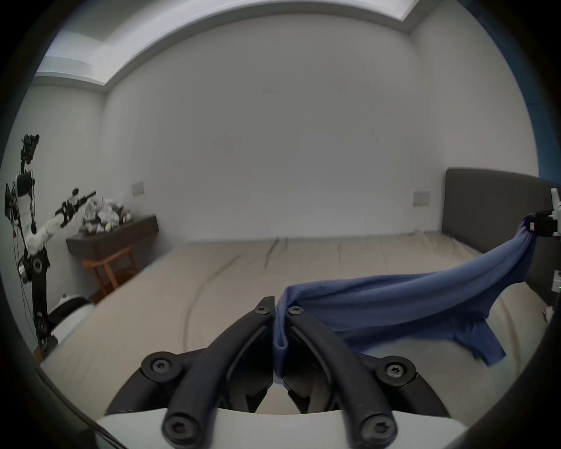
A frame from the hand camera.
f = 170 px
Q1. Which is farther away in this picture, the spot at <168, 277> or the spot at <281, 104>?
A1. The spot at <281, 104> sits farther back.

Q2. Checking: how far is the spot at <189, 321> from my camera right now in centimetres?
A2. 41.2 cm or so.

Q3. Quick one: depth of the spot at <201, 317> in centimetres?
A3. I'd say 43.3 cm.

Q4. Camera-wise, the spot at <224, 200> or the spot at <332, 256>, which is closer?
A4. The spot at <332, 256>, it seems.

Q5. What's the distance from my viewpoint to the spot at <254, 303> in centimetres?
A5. It's 51.1 cm away.

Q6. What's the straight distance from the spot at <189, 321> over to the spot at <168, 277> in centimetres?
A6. About 35.4 cm, straight-line.

